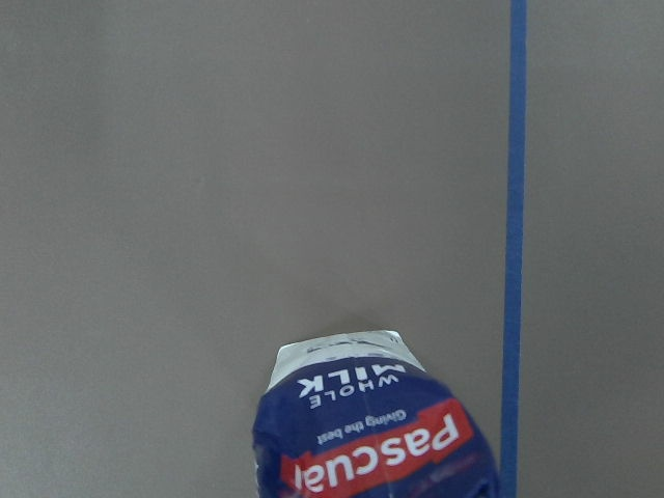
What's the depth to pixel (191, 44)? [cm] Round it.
approx. 31 cm
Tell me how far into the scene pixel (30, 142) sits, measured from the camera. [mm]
approx. 308 mm
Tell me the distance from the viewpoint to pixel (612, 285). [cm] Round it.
approx. 30 cm
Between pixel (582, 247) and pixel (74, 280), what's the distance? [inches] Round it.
approx. 12 in
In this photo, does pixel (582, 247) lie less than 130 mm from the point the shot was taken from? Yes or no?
no
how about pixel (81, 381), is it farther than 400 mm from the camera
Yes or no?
no
